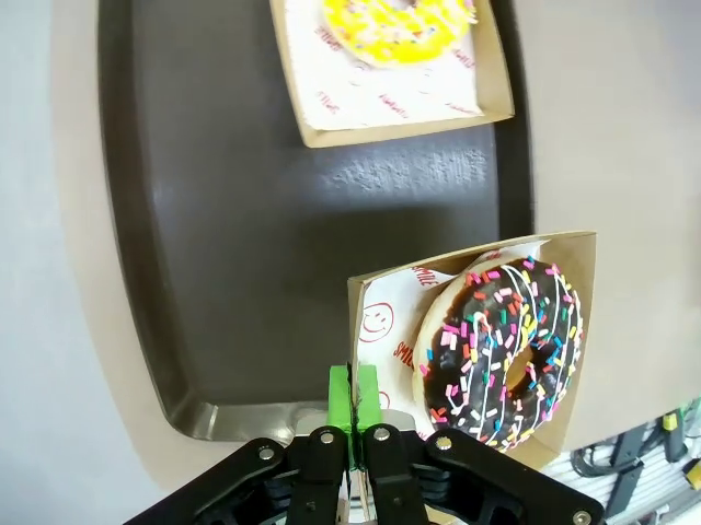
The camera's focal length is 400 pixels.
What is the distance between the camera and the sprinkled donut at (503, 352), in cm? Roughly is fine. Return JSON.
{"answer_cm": 15}

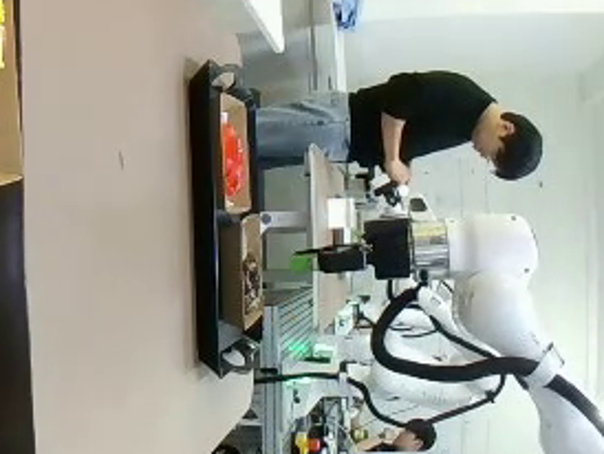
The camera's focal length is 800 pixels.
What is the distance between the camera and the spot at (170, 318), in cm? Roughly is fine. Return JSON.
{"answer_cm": 83}

